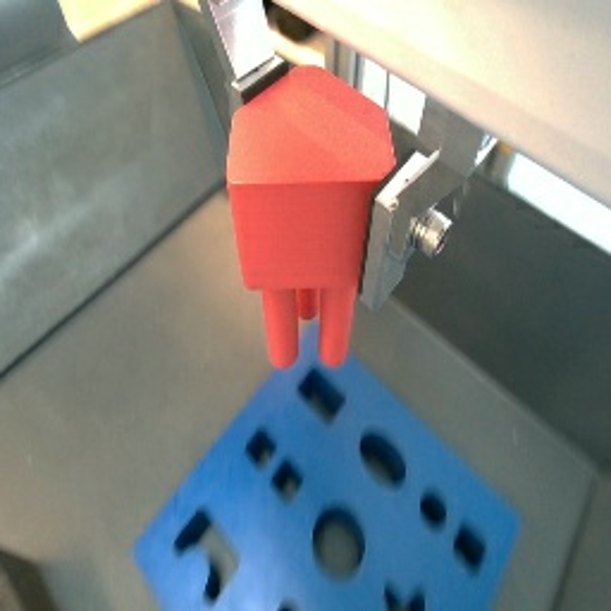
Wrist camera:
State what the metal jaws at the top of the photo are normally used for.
Gripping and holding objects
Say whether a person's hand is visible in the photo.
No, there isn't one.
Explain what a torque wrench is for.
A torque wrench tightens bolts or nuts to a specific torque.
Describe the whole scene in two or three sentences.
A metal gripper holds a red block with rounded prongs pointing downward. Below it, a blue board with holes of various shapes lies on a grey surface with raised grey walls around it. The background is somewhat blurry, with bright light showing near the top.
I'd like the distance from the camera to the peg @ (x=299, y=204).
I'd say 0.116 meters.
